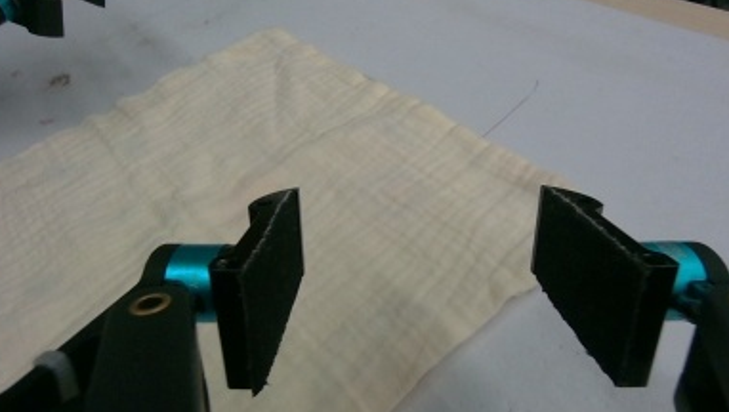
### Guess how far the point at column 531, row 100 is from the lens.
about 248 millimetres

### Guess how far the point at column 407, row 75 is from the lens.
about 280 millimetres

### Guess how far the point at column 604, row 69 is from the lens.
about 257 millimetres

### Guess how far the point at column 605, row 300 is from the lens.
about 76 millimetres

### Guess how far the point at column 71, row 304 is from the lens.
about 200 millimetres

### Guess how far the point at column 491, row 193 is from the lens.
about 208 millimetres

